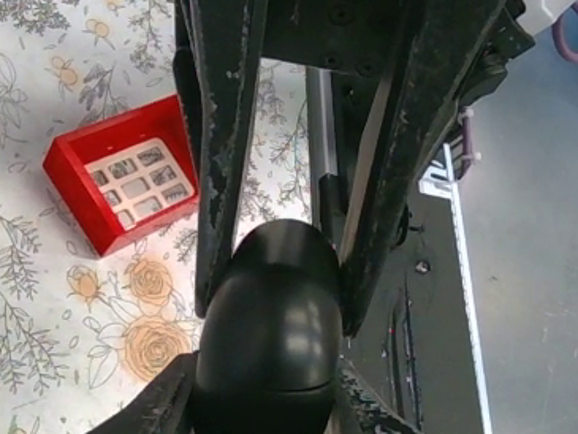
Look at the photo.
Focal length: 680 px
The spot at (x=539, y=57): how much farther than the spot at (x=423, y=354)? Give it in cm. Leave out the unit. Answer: 25.0
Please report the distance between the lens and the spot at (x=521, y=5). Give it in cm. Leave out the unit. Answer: 41.8
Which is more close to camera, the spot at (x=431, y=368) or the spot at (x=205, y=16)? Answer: spot at (x=205, y=16)
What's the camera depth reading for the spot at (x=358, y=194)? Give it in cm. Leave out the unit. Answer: 14.6
